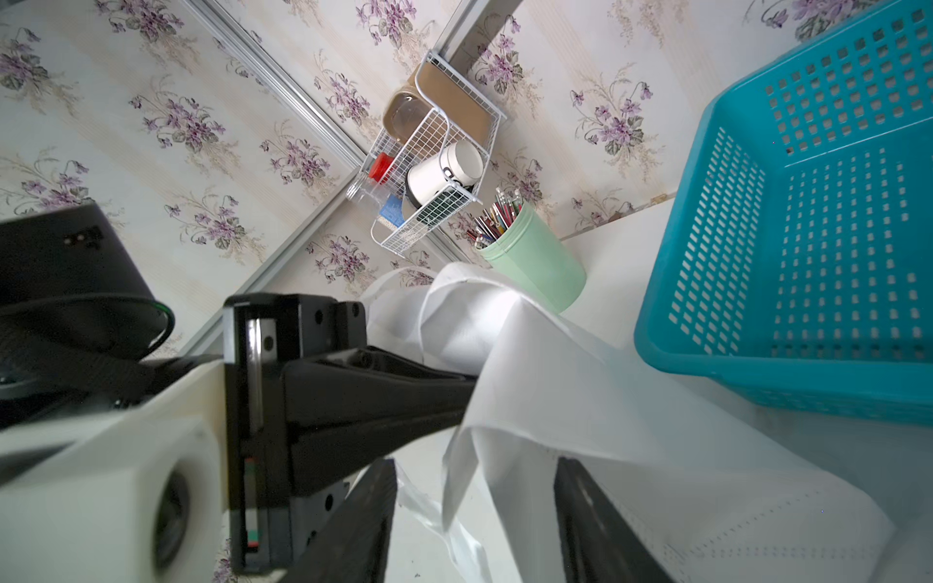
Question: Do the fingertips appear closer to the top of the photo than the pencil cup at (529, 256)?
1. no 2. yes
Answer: 1.

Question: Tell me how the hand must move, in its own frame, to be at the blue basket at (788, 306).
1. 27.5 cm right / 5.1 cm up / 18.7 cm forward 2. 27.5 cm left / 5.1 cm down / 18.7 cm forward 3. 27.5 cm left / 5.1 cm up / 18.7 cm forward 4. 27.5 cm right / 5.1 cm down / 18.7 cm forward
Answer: 4.

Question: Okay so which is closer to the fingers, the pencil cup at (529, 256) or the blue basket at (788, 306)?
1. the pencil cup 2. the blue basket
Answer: 2.

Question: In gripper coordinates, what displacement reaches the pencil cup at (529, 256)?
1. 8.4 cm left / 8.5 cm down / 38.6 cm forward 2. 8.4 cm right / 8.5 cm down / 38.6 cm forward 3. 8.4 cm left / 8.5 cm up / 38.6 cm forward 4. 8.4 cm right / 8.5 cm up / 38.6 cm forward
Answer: 2.

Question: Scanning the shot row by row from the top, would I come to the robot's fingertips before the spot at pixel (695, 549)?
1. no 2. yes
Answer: 2.

